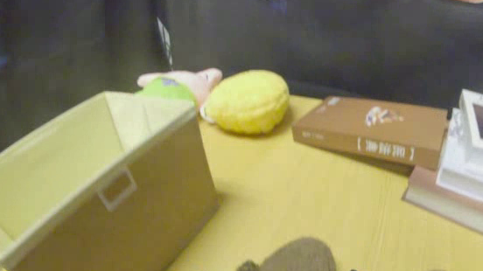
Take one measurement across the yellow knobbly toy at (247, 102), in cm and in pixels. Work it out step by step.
Real size ≈ 15.9 cm
Opposite edges: (206, 102), (288, 102)
Apparent size = 288 − 206 = 82 px
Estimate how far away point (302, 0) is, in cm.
68.6
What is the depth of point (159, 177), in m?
0.285
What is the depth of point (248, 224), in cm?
37.9
